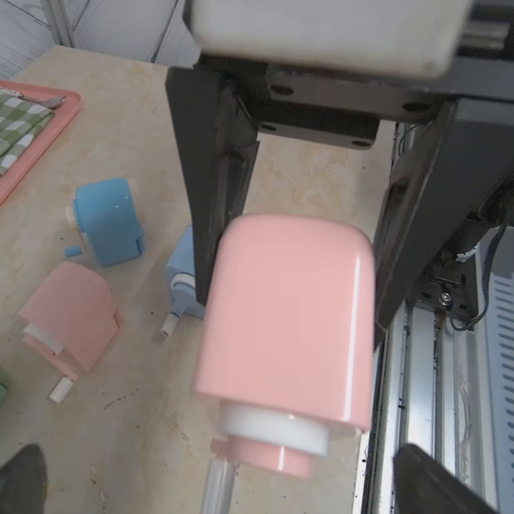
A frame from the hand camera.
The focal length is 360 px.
Operator: What left/right and up/down correction puts the pink pencil sharpener dead ahead of the jaws?
A: left 2.1 centimetres, up 2.1 centimetres
B: right 2.1 centimetres, up 2.1 centimetres
C: left 2.1 centimetres, down 2.1 centimetres
D: right 2.1 centimetres, down 2.1 centimetres
Robot: B
Operator: how much further forward from fingertips to the pink pencil sharpener
Robot: 1.5 centimetres
